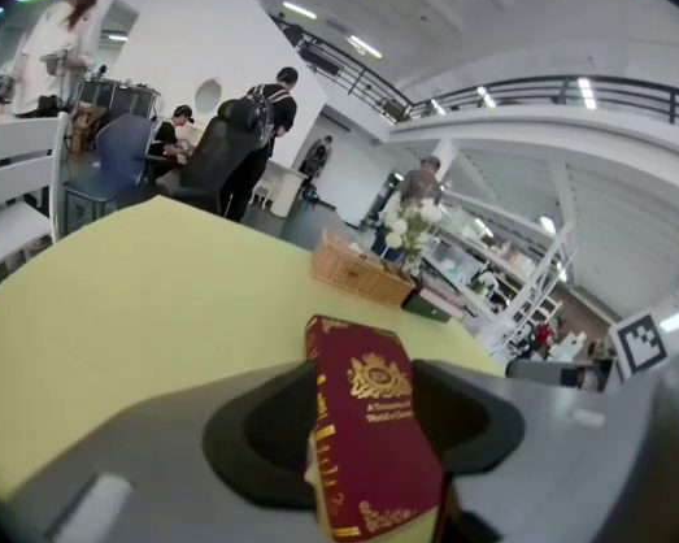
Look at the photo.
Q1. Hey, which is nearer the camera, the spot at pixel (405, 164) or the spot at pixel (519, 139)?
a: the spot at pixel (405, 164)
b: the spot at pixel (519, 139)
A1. b: the spot at pixel (519, 139)

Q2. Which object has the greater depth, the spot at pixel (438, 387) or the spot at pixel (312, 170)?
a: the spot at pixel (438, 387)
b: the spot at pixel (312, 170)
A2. b: the spot at pixel (312, 170)

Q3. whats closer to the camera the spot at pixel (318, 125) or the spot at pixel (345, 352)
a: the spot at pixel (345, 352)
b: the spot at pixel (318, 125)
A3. a: the spot at pixel (345, 352)

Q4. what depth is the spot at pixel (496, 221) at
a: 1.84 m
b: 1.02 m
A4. a: 1.84 m

